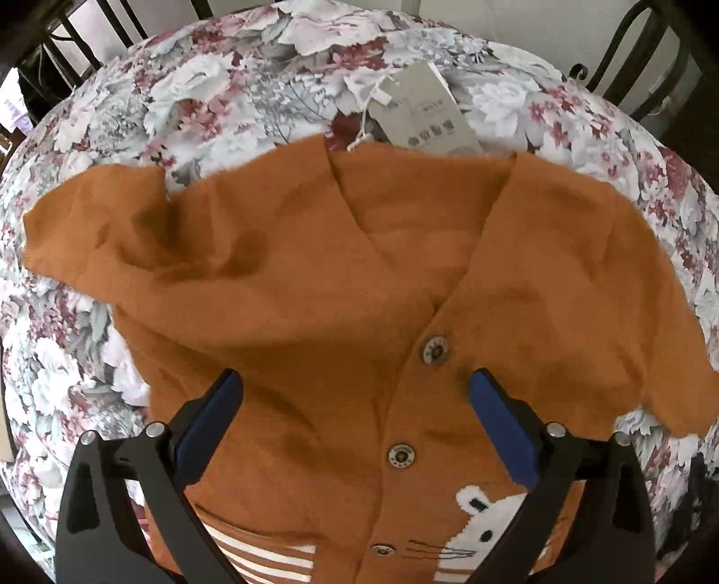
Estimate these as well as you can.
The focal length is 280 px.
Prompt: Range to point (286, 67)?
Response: around 213 mm

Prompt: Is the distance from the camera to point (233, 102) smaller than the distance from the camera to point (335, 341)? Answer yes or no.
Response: no

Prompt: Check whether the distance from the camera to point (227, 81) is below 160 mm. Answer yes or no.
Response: no

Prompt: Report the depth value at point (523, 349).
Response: around 106 mm

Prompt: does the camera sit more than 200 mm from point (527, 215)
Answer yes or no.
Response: no

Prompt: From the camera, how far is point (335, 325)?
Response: around 116 mm

